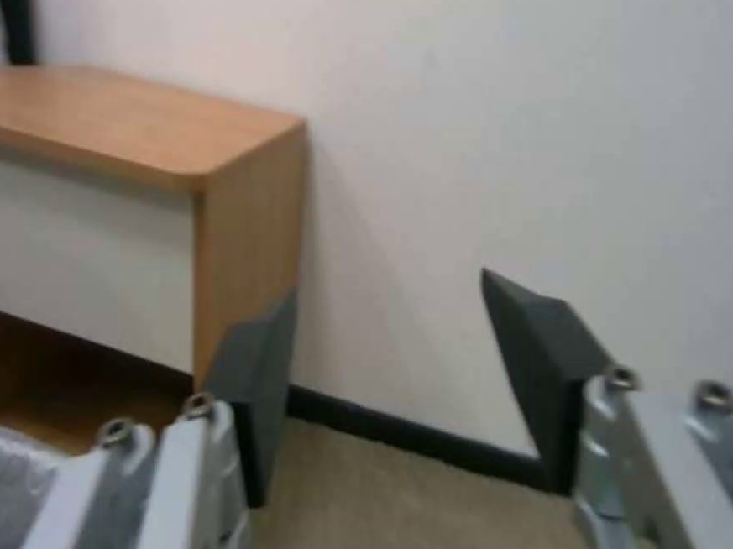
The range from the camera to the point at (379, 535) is 66.5 cm.
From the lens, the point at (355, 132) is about 65.2 cm away.
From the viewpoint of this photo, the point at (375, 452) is 78.9 cm away.
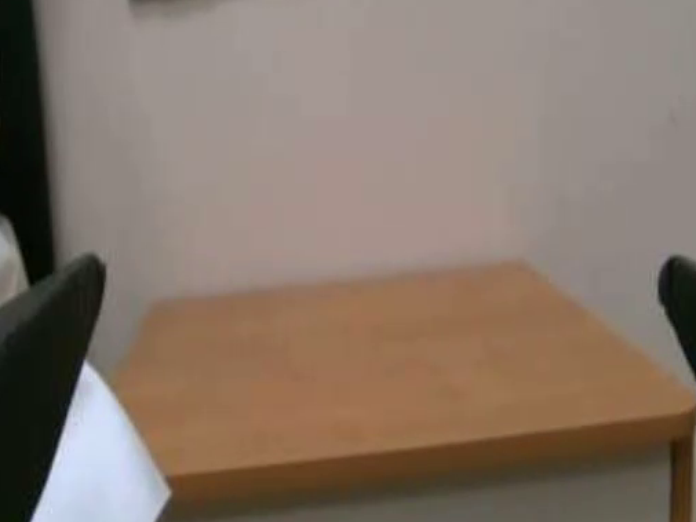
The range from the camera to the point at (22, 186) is 63.8 cm.
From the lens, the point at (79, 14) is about 65.3 cm away.
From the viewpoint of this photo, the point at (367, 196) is 70.8 cm away.
